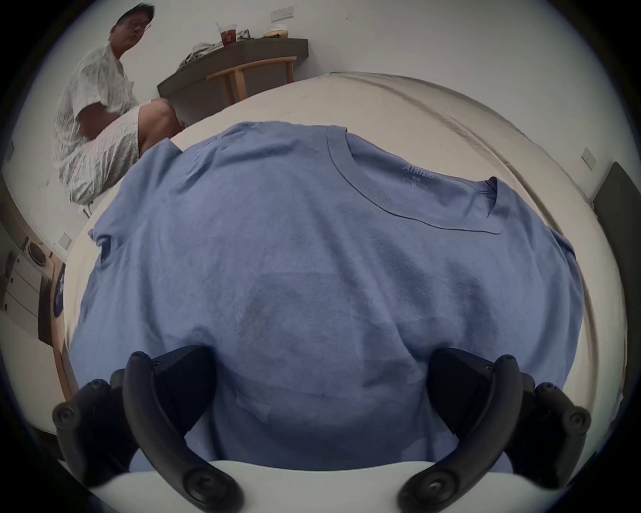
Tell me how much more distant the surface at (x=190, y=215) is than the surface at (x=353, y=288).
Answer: 4.5 centimeters.
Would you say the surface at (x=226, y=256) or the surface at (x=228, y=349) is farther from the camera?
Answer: The surface at (x=226, y=256).
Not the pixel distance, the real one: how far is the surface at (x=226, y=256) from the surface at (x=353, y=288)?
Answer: 11.1 centimeters.
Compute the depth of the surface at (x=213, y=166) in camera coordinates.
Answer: 21.4 centimeters.
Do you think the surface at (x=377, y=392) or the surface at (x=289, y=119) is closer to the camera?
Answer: The surface at (x=377, y=392).
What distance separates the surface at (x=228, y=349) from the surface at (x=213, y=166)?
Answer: 22.8 centimeters.
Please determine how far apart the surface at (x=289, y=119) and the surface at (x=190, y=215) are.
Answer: 20.9 centimeters.
